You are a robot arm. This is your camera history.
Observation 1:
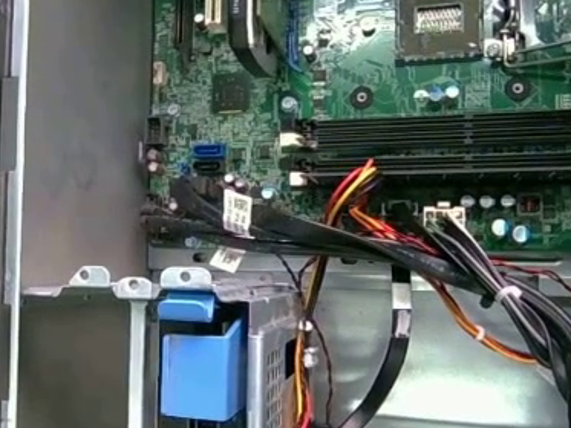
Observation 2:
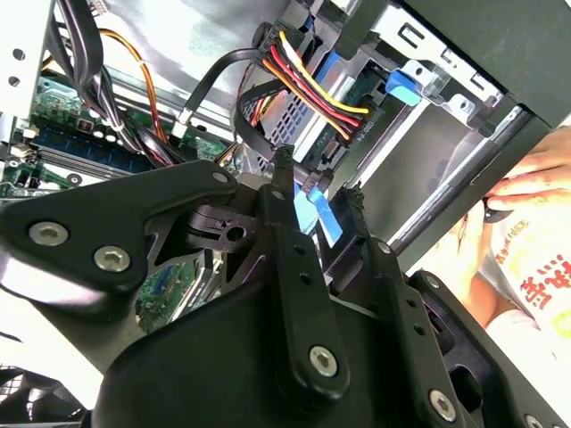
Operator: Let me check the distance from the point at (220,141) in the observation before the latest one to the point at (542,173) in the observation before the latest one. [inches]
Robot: 6 in
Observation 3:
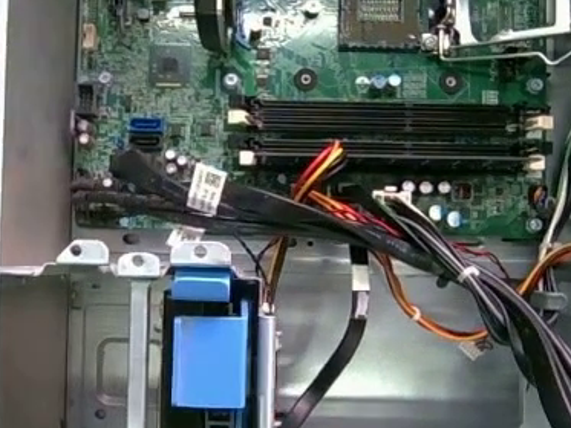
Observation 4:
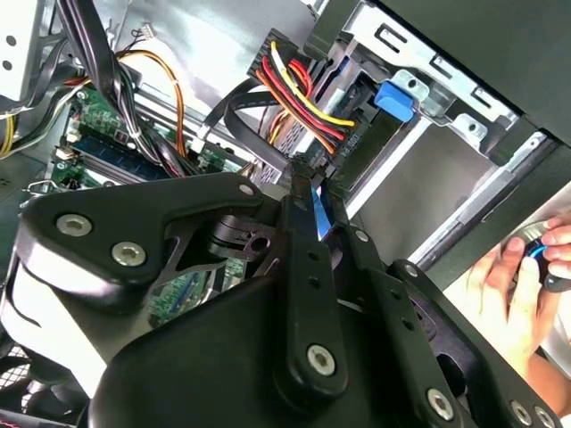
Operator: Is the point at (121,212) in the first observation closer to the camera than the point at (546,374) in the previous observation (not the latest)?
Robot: No
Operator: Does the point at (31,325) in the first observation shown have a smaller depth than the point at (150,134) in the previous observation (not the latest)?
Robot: Yes
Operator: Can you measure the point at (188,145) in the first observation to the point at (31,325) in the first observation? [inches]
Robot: 6 in
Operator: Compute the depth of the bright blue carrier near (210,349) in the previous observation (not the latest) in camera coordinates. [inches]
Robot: 7 in
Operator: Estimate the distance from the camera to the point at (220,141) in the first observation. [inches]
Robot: 13 in
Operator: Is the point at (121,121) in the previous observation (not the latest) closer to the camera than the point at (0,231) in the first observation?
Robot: No
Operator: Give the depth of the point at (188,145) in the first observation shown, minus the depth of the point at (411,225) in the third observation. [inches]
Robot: 3 in
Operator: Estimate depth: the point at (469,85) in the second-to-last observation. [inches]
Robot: 13 in
